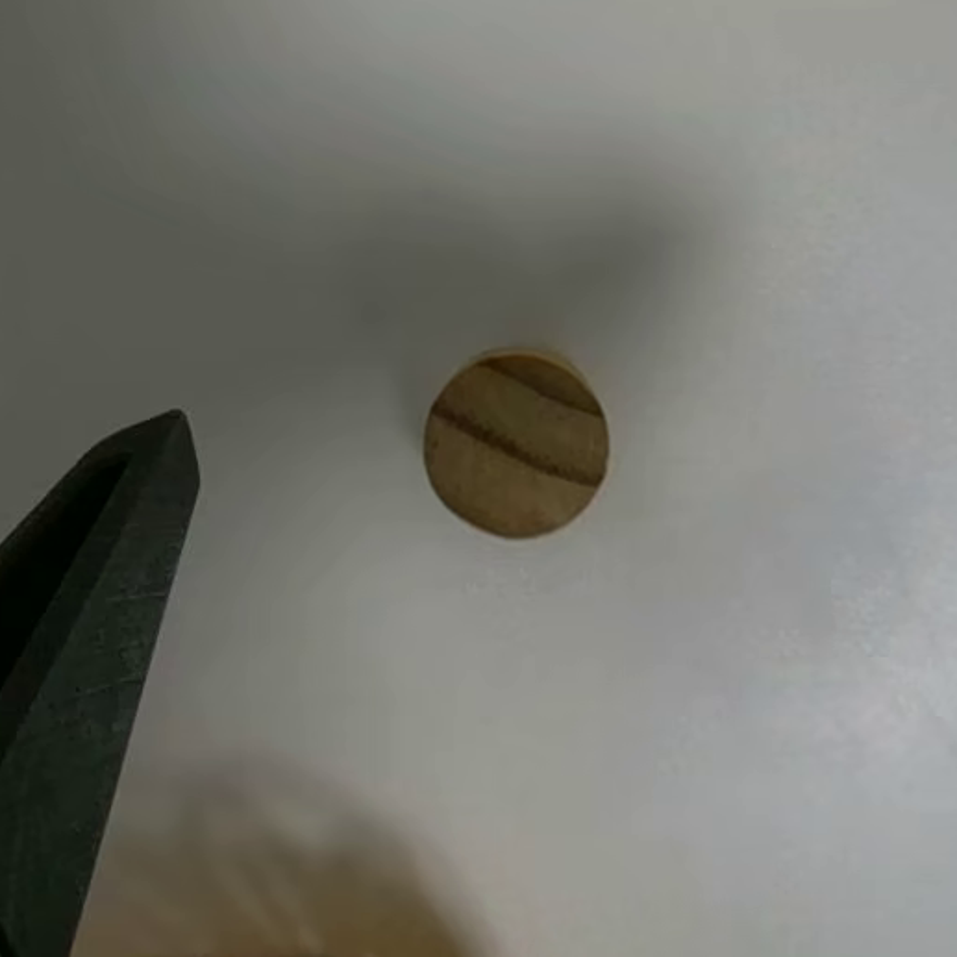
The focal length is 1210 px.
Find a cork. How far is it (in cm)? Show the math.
Pixel: (515, 443)
Endpoints: (516, 350), (516, 539)
Apparent size = 539 - 350 = 189 px
Actual size ~ 3.3 cm
Depth = focal length * actual size / apparent size = 1210 * 3.3 / 189 = 21.1 cm
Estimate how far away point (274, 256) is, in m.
0.22
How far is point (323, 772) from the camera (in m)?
0.24
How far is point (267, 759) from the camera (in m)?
0.24
